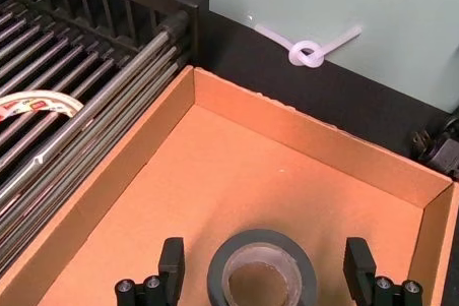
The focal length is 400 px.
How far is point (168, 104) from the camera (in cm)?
27.6
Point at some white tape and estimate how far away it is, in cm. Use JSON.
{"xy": [33, 101], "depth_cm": 28.5}
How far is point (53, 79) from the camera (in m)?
0.317
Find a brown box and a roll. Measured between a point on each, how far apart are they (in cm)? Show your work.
Brown box: at (220, 162), depth ≈ 28.7 cm
Roll: at (261, 273), depth ≈ 24.2 cm
Gap in the image plane ≈ 7.0 cm
Depth gap = 28.7 − 24.2 = 4.5 cm
Total distance = √(gap in the image plane² + depth gap²) = √(7.0² + 4.5²) = 8.3 cm
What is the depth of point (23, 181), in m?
0.187
